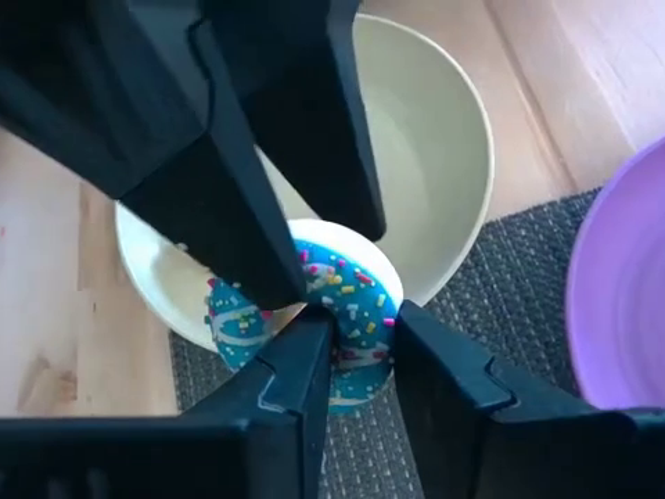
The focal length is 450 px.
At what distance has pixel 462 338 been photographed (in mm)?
83

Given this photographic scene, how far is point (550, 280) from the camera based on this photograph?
0.208 m

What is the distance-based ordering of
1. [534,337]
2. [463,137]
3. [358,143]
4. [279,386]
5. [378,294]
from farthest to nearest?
[463,137], [534,337], [358,143], [378,294], [279,386]

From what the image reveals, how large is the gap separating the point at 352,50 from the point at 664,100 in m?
0.195

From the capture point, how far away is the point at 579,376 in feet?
0.550

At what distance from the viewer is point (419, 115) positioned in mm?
239

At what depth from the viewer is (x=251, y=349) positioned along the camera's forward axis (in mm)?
102

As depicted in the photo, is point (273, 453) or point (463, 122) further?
point (463, 122)

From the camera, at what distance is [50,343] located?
0.252 m

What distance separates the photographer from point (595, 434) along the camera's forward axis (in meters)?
0.041

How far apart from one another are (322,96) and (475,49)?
7.24 inches

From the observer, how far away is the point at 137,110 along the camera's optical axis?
70 millimetres

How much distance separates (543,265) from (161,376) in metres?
0.196

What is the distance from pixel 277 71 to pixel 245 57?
10 millimetres

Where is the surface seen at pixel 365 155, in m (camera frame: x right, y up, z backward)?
(0.008, 0.024, -0.117)

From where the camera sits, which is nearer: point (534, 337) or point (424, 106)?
point (534, 337)

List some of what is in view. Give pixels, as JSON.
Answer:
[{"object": "blue-iced sprinkled donut", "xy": [299, 308]}]

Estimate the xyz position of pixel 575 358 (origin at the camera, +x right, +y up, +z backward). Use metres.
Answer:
(0.091, -0.041, -0.170)
